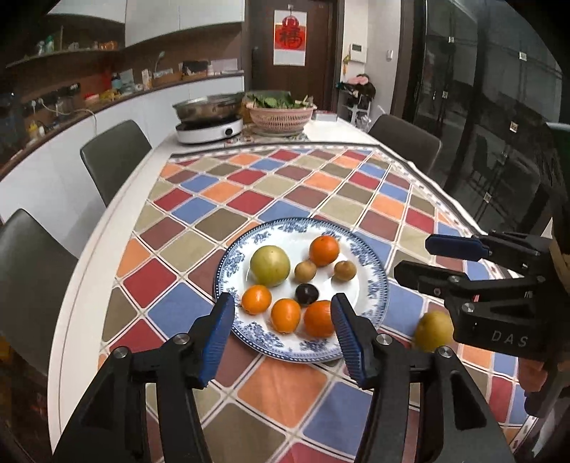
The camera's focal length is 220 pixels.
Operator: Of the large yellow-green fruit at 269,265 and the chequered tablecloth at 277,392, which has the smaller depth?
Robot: the chequered tablecloth
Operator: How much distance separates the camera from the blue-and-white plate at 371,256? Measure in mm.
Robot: 290 mm
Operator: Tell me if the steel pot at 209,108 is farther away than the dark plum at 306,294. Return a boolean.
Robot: true
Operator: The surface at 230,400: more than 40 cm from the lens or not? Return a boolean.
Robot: false
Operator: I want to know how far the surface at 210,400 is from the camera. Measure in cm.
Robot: 16.6 cm
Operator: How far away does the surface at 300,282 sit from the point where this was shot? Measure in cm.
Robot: 27.2 cm
